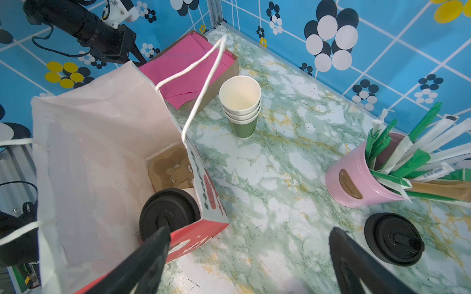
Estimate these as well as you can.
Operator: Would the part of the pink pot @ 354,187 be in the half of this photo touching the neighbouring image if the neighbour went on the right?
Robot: yes
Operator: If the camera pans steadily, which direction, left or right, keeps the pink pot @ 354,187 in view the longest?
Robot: right
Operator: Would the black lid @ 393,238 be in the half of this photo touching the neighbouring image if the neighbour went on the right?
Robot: yes
